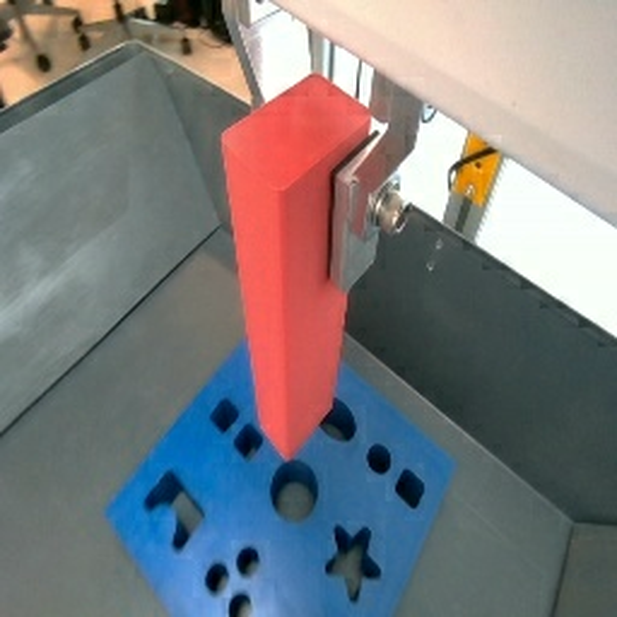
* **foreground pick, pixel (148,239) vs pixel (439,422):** Pixel (439,422)
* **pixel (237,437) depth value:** 36.3 cm
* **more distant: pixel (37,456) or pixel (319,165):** Pixel (37,456)
